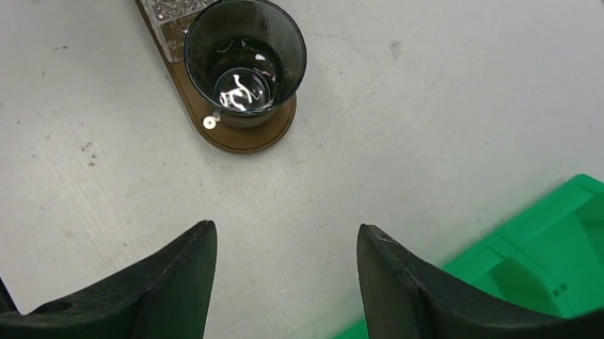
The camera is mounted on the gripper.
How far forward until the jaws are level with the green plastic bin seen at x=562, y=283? About 8.4 cm
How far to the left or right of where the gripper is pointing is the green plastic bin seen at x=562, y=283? 23.8 cm to the right
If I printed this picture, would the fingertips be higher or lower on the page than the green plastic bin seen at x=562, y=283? Higher
